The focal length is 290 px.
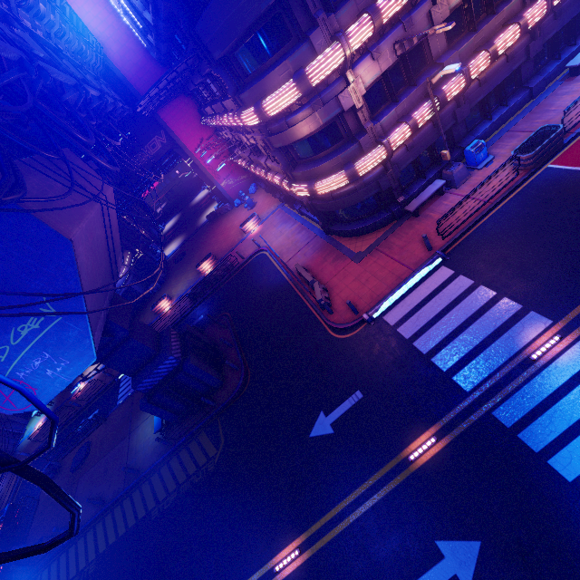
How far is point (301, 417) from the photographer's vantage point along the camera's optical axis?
13414 millimetres

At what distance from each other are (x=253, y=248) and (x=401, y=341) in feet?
56.4

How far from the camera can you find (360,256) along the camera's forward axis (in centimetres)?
1739

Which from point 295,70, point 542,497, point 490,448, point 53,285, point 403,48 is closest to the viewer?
point 542,497

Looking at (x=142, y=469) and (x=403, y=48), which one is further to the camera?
(x=142, y=469)

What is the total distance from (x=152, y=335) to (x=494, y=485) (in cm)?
1649

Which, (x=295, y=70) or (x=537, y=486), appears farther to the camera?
(x=295, y=70)

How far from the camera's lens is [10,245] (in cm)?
884

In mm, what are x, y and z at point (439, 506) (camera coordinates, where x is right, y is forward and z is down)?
(4562, 8820, 6574)

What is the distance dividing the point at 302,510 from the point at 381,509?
3.10 meters

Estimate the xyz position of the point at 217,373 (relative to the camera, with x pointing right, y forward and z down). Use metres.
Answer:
(-4.42, 17.78, 5.14)

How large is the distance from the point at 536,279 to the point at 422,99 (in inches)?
405

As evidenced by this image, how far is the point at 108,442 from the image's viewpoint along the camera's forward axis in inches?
830

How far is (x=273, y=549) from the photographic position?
10750 mm

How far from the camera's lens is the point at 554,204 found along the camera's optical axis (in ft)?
41.2

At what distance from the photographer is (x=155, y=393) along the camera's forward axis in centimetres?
1661

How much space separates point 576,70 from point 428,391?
20357 mm

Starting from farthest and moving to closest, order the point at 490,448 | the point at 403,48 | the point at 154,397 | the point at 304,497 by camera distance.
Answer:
the point at 154,397 → the point at 403,48 → the point at 304,497 → the point at 490,448

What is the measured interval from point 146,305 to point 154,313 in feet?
12.1

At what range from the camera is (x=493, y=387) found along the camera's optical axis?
9.84 metres

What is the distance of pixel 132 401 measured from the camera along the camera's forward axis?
22.7 metres

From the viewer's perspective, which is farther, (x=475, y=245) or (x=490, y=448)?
(x=475, y=245)

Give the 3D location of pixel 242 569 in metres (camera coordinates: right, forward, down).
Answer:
(-1.80, 10.95, 10.55)
